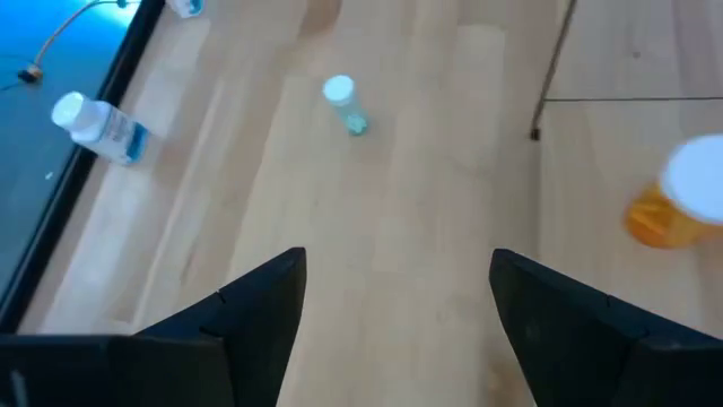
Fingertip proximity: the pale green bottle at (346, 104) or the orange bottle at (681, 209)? the orange bottle
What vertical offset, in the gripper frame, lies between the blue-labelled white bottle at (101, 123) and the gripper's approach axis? up 0.7 centimeters
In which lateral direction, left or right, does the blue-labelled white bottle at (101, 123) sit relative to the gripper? left
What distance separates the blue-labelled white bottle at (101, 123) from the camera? 38.9 centimeters
